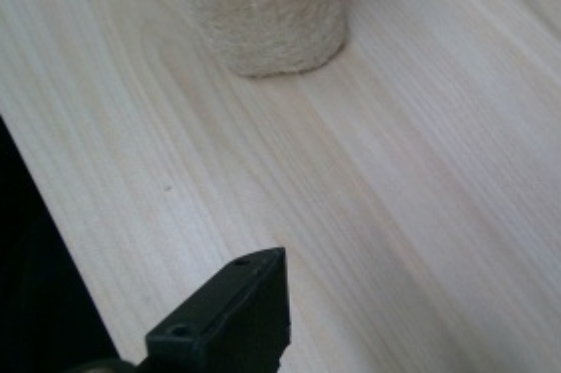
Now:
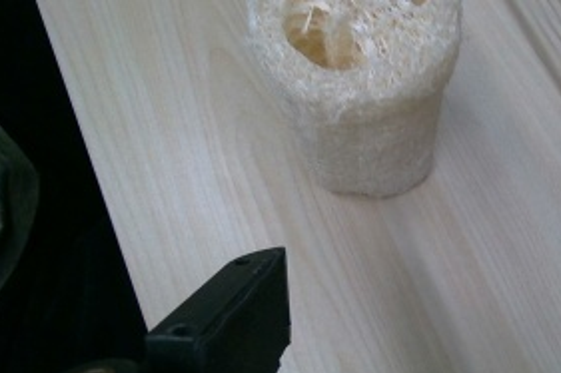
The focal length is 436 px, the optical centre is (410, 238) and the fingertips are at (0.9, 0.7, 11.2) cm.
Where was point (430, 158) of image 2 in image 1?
[341, 18]
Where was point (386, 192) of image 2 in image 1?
[301, 64]
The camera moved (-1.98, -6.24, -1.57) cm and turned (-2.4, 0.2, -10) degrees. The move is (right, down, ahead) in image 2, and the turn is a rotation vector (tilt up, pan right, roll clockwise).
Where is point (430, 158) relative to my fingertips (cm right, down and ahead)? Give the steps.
Same point in image 1: (341, 18)
Lens distortion: small
Without the rotation = (341, 18) rotated by (2.4, -0.2, 10) degrees = (380, -15)
Shift in y = -15 - 158 = -173 px
Pixels from centre = -15 - 238 = -253 px
Depth = (focal length * move down - pixels from centre * move ahead) / shift = (436 * (-6.24) - (-253) * (-1.57)) / (-173) = (-2720.64 - 397.21) / (-173) = -3117.85 / (-173) = 18.0 cm
Right of the camera = (x - centre x) * depth / focal length = (430 - 410) * 18.0 / 436 = 0.8 cm
Down from the camera = (y - centre y) * depth / focal length = (158 - 238) * 18.0 / 436 = -3.3 cm
From the fingertips = (right, down, depth) - fingertips = (0.8, -3.3, 18.0) - (0.9, 0.7, 11.2) = (-0.1, -4.0, 6.8) cm
Would the fingertips close on that exact spot? no
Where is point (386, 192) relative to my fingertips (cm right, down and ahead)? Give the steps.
Same point in image 1: (301, 64)
Lens distortion: small
Without the rotation = (301, 64) rotated by (2.4, -0.2, 10) degrees = (331, 26)
Shift in y = 26 - 192 = -166 px
Pixels from centre = 26 - 238 = -212 px
Depth = (focal length * move down - pixels from centre * move ahead) / shift = (436 * (-6.24) - (-212) * (-1.57)) / (-166) = (-2720.64 - 332.84) / (-166) = -3053.48 / (-166) = 18.4 cm
Right of the camera = (x - centre x) * depth / focal length = (386 - 410) * 18.4 / 436 = -1.0 cm
Down from the camera = (y - centre y) * depth / focal length = (192 - 238) * 18.4 / 436 = -1.9 cm
From the fingertips = (right, down, depth) - fingertips = (-1.0, -1.9, 18.4) - (0.9, 0.7, 11.2) = (-1.9, -2.6, 7.2) cm
Would the fingertips close on that exact spot? no
